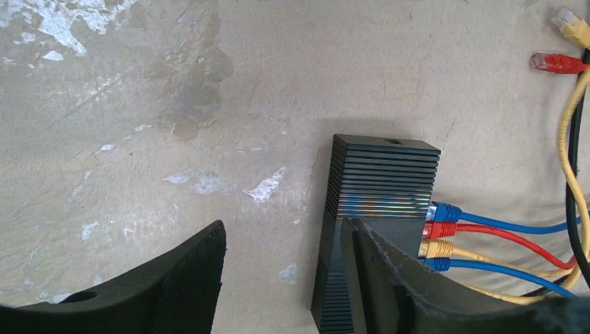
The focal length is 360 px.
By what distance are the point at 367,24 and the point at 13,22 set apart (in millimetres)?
192

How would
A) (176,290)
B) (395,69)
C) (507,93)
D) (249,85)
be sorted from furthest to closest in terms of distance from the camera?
(507,93) → (395,69) → (249,85) → (176,290)

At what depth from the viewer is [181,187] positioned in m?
0.226

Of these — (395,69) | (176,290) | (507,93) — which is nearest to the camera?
(176,290)

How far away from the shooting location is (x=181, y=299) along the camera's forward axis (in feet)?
0.304

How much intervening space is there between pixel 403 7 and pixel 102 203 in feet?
0.734

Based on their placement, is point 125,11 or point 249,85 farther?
point 249,85

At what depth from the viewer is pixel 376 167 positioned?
22.9 cm

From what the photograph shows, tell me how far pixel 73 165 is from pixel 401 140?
20.3 cm

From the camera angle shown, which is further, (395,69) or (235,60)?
(395,69)

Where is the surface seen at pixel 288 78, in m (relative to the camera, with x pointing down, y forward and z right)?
(-0.055, 0.225, -0.004)

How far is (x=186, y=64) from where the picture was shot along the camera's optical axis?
20.7 cm

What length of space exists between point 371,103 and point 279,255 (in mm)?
124

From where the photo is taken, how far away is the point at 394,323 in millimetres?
85

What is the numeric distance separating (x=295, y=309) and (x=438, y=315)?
0.232m

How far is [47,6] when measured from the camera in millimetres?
182

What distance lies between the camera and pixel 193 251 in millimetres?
107

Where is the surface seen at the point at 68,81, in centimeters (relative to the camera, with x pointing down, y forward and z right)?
(-4.5, 19.4, -11.9)

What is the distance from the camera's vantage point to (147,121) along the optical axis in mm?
210

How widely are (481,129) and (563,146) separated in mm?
80

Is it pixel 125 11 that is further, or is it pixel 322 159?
pixel 322 159

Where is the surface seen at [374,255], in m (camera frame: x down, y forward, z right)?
(0.027, 0.108, 0.024)

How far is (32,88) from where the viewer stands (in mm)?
190
